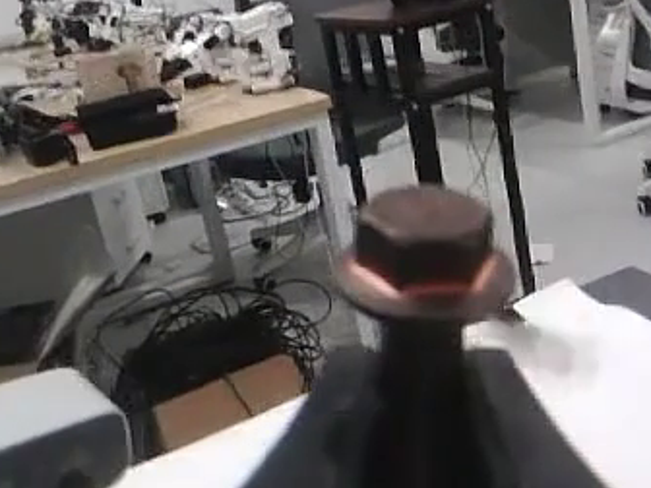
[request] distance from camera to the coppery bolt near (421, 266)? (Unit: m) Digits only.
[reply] 0.10
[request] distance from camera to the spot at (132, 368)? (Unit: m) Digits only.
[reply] 2.15
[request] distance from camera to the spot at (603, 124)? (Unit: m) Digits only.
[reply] 3.89
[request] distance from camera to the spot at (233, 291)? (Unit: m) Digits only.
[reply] 2.83
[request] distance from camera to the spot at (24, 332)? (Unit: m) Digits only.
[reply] 2.22
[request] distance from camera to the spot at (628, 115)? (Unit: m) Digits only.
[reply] 3.97
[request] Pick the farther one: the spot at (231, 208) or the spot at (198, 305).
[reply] spot at (231, 208)
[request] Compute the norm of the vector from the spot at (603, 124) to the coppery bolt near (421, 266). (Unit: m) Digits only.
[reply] 4.00
